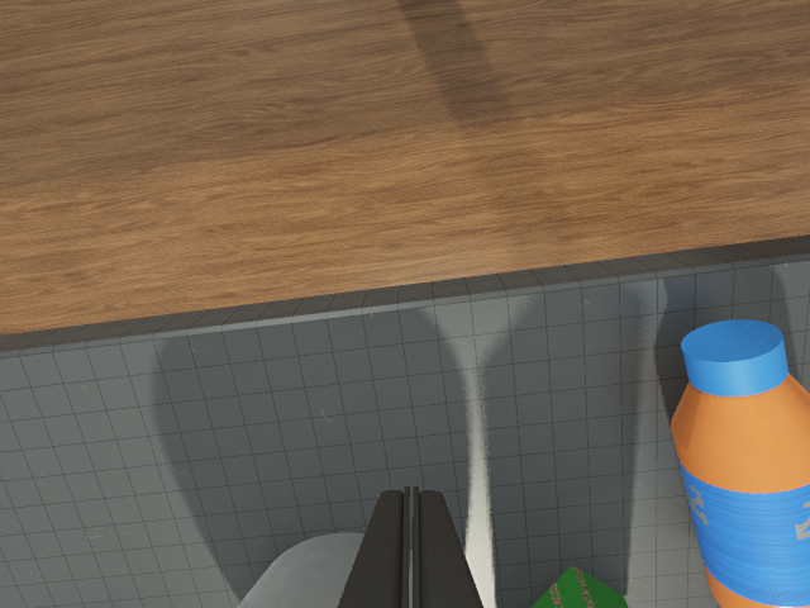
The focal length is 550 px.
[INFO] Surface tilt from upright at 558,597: 0 deg
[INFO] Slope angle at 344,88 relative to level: 0 deg
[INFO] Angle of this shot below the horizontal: 72 deg
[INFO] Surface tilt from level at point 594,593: 90 deg
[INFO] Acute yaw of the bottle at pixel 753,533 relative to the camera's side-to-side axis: 70 deg
